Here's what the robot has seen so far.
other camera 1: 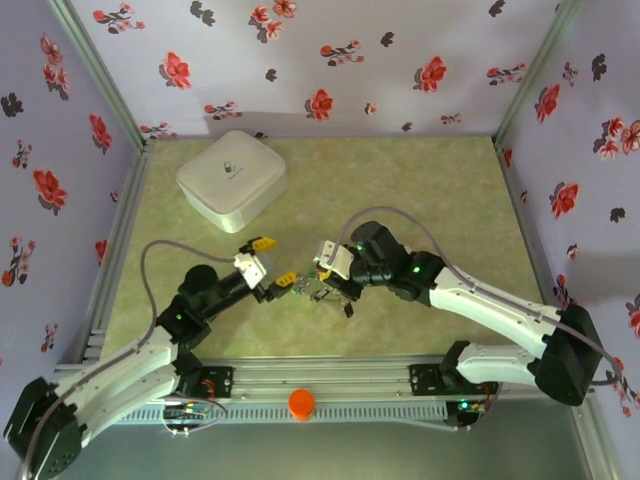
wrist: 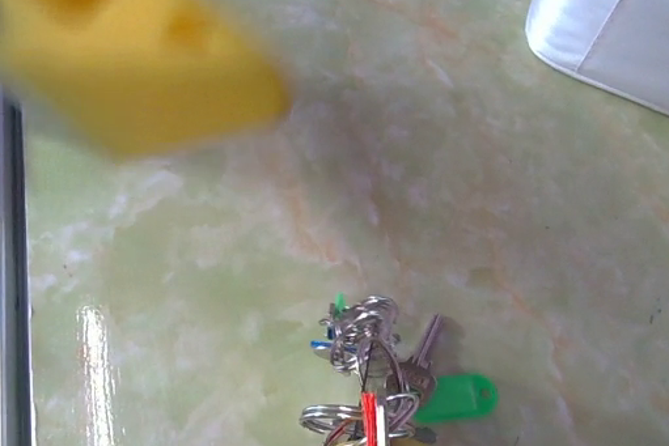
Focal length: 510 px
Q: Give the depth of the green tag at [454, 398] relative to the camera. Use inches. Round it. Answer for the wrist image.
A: It's 10 in away.
